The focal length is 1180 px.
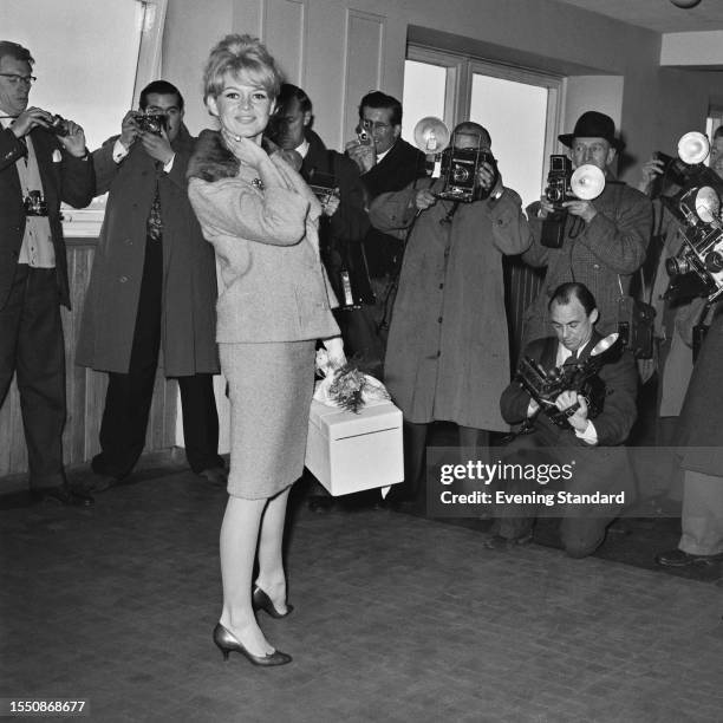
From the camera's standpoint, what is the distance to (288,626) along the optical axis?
131 inches

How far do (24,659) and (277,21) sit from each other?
320 centimetres

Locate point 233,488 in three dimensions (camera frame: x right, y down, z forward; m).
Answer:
(-0.31, 0.31, 2.89)

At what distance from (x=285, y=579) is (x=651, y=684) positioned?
1.05 meters

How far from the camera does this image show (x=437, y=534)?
429 cm

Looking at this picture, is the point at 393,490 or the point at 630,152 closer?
the point at 393,490

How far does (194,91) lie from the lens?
507 cm

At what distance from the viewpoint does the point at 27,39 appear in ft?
15.3

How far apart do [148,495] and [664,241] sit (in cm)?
235

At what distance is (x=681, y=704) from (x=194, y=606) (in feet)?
4.58

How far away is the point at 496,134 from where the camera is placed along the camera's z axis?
7.64m

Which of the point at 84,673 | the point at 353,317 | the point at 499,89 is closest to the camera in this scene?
the point at 84,673

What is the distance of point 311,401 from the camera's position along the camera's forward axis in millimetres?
3045

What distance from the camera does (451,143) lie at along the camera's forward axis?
14.2 feet

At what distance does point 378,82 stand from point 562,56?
181cm

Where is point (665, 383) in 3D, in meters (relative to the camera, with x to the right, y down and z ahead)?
(1.24, 0.09, 4.82)

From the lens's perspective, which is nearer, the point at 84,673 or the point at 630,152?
the point at 84,673

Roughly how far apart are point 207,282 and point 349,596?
1692 millimetres

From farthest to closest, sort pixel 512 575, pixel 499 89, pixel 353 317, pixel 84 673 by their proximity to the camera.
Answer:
pixel 499 89 → pixel 353 317 → pixel 512 575 → pixel 84 673

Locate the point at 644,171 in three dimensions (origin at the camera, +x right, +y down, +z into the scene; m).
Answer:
(1.13, -0.76, 4.71)

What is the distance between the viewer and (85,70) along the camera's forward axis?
4906 millimetres

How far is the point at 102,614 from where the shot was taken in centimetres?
337

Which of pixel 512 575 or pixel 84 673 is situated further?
pixel 512 575
